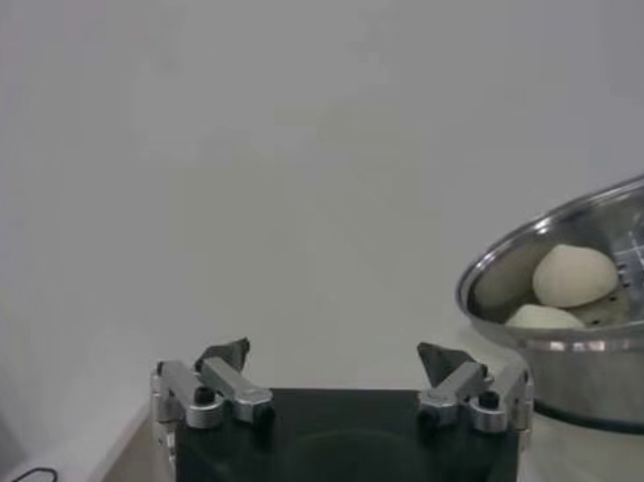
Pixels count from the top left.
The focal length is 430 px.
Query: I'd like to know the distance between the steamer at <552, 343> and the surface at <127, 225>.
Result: 573 mm
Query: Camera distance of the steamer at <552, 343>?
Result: 279 mm
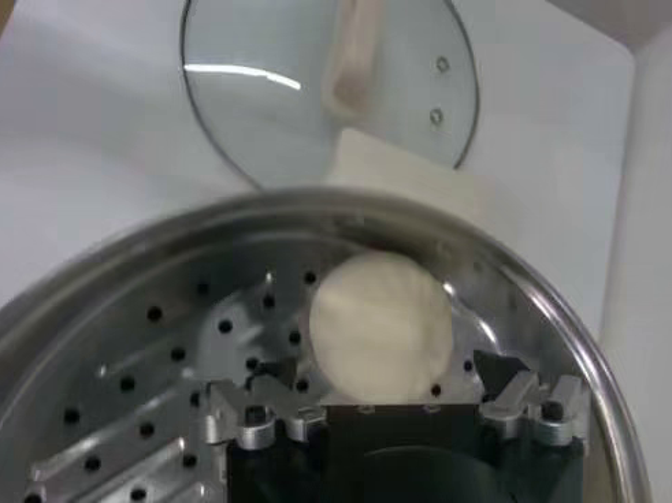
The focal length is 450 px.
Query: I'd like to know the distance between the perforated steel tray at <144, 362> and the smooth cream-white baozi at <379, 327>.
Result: 117 mm
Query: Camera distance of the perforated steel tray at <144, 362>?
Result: 218 mm
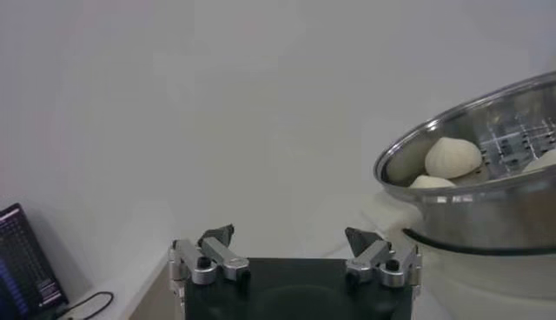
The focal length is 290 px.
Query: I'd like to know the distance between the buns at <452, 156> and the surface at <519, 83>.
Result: 138 mm
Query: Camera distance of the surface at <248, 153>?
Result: 651 mm
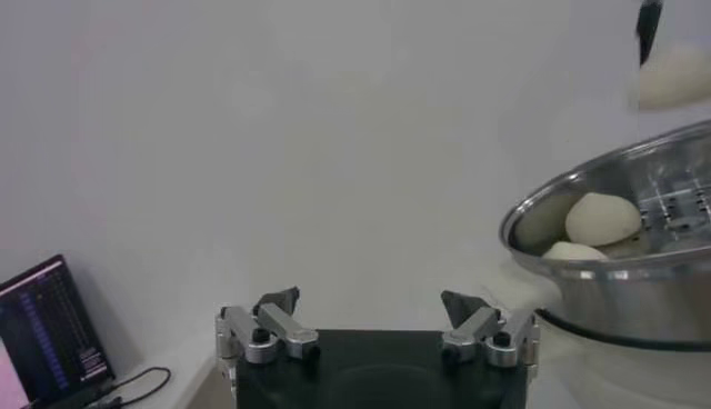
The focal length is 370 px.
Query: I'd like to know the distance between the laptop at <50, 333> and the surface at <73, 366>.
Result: 73 mm
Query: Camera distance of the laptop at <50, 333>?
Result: 668 mm
